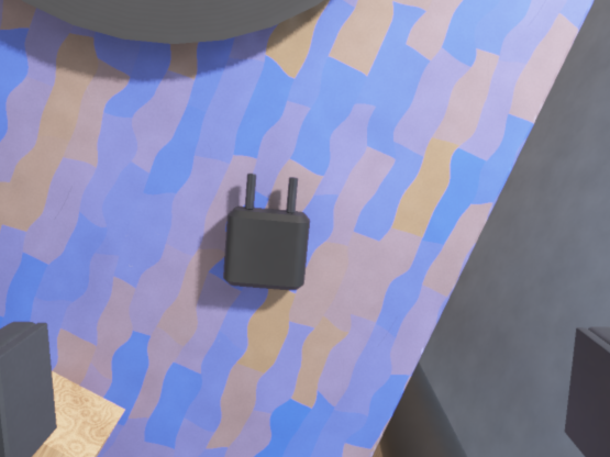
What's the move from fingertips to the block, per gripper axis? Use a full sentence.

The arm brings its fingertips to the block by translating the gripper 10.7 cm left, 8.4 cm down and 10.2 cm forward.

Still short of the plug after the jaws advance 8 cm straight ahead? Reply YES or NO.

YES.

In the wrist view, how should the gripper be shifted to sit in line with the point at (474, 188)? Use a full sentence.

For a straight-on approach to the point at (474, 188), shift the end effector 7.8 cm right and 2.1 cm up.

What's the left-right separation from the fingertips to the plug? Use a full sentence.

Measured sideways from the fingers, the position of the plug is 2.1 cm left.

Give the distance from the end effector fingertips to the point at (61, 248). Use a full sentence.

The point at (61, 248) is located 17.8 cm from the end effector's fingertips.

